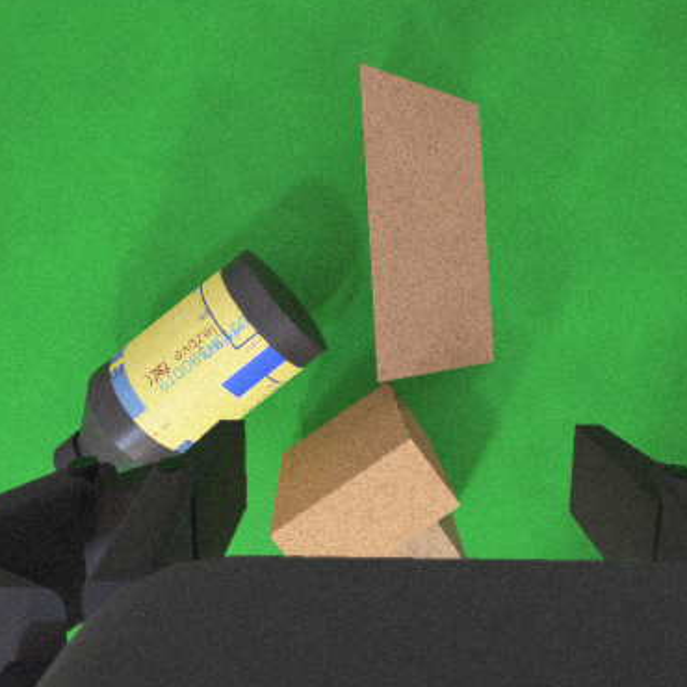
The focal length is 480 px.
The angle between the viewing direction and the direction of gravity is 7°.
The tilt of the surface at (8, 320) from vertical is 90°.
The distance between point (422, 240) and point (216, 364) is 11.7 cm.
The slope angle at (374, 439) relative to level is 76°.
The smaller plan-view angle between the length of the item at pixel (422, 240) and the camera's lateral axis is 87°.
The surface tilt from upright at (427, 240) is 49°.
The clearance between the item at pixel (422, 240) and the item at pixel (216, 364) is 2.6 cm.
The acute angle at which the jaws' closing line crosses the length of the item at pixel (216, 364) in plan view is 39°.
